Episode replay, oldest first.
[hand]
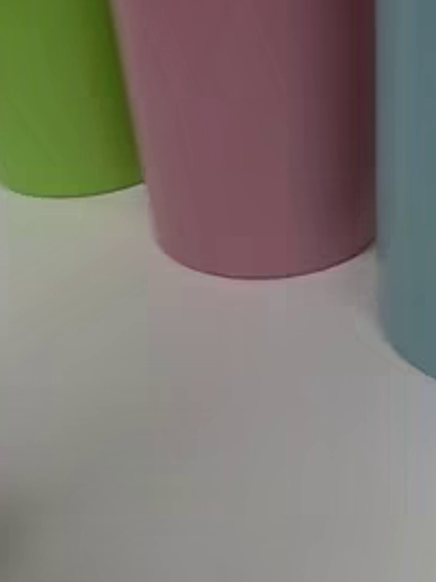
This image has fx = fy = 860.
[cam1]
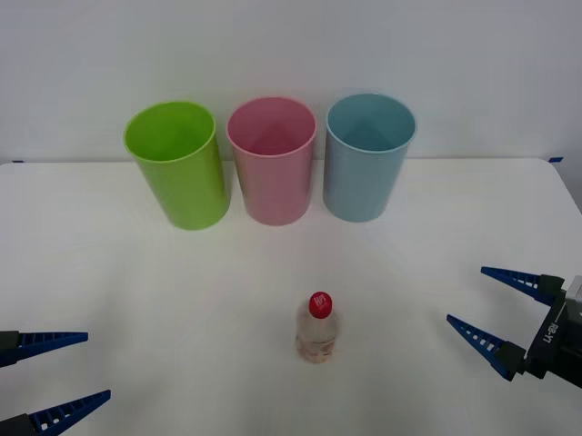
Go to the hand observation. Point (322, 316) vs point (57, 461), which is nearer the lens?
That's point (57, 461).

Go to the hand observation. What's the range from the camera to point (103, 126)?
Looks like 23.3 inches.

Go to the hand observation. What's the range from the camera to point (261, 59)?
Somewhere near 17.0 inches.

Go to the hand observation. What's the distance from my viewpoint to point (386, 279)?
It's 16.7 inches away.

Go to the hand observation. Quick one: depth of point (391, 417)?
I'd say 15.4 inches.

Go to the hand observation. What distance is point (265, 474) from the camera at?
Roughly 14.5 inches.

